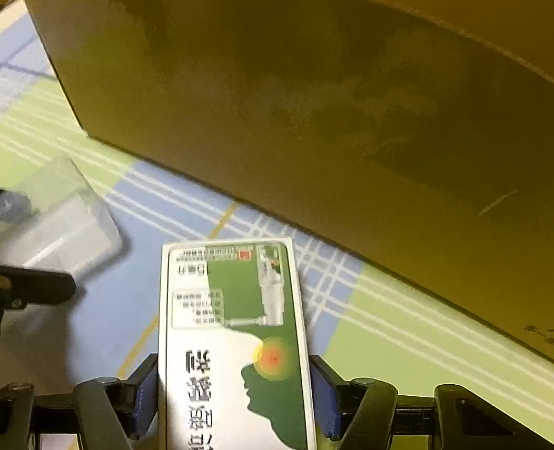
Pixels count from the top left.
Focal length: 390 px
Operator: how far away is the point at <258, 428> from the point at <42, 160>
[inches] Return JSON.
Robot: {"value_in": 8.5}
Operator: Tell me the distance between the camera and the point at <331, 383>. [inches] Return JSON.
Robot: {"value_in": 4.1}
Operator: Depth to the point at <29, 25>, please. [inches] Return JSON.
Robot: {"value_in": 12.9}
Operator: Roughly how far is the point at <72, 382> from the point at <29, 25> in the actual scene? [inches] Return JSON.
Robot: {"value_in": 15.2}
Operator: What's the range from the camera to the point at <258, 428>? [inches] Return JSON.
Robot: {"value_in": 4.3}
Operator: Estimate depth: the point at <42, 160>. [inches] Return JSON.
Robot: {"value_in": 8.8}
